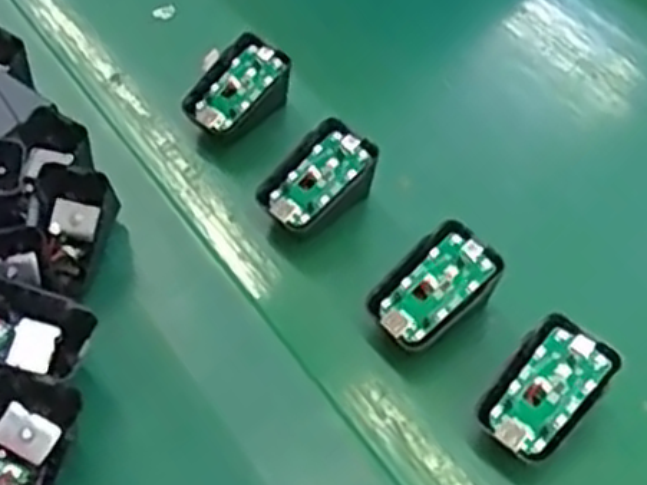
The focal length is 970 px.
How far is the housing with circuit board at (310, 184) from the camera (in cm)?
56.4
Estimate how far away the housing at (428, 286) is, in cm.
51.0
